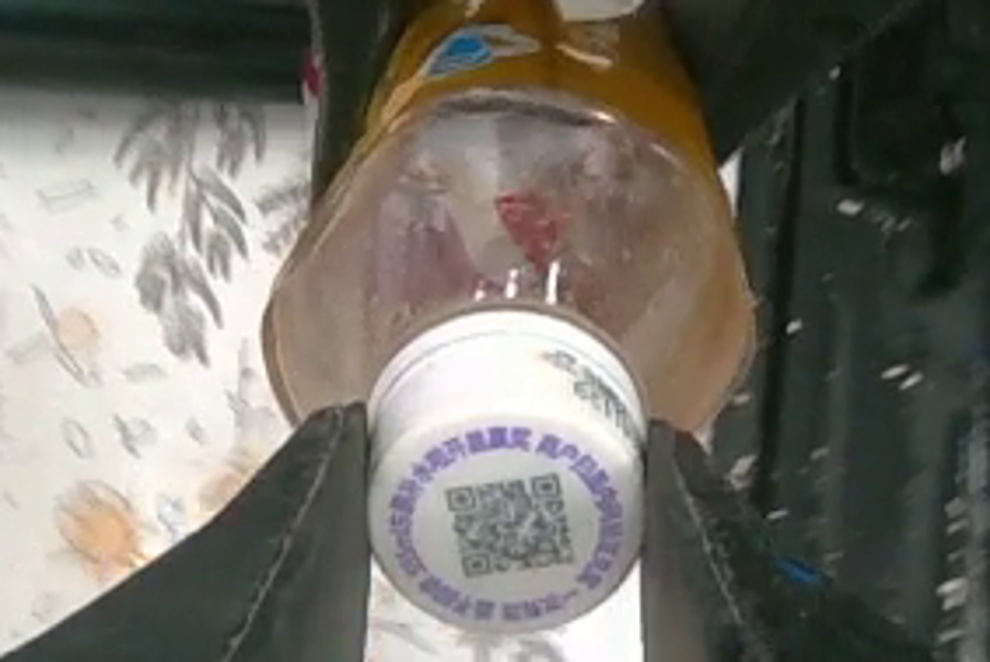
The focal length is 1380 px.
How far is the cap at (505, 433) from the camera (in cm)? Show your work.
Actual size ≈ 3.4 cm
Endpoints: (505, 309), (505, 632)
Size in the image = 632 - 309 = 323 px
Distance = focal length * actual size / size in the image = 1380 * 3.4 / 323 = 14.5 cm
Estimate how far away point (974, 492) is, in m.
0.401
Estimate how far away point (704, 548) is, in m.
0.106
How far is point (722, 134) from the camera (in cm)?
21.6
